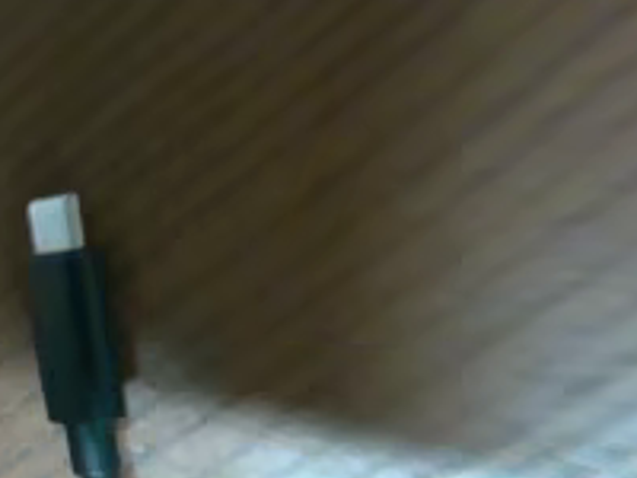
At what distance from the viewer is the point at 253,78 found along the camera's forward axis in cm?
13.1

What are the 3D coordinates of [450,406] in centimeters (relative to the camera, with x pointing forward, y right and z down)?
(13.5, 1.5, 2.1)

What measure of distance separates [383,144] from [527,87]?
1.7 centimetres

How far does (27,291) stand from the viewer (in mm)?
135

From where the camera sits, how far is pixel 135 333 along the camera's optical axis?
0.444 feet

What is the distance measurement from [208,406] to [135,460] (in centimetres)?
1.3

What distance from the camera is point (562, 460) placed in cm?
13.5

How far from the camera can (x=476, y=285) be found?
13.3 centimetres

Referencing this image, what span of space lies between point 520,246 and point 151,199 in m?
0.045

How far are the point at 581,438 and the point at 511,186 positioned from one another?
32mm

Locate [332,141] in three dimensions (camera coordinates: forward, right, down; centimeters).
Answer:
(13.2, 0.1, -1.2)

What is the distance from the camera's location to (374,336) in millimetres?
135

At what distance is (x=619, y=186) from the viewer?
0.131 metres

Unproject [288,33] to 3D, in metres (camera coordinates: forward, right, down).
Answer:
(0.130, -0.004, -0.025)

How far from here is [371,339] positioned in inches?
5.30

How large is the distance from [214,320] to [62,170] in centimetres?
2.8

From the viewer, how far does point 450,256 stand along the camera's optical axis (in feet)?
0.436
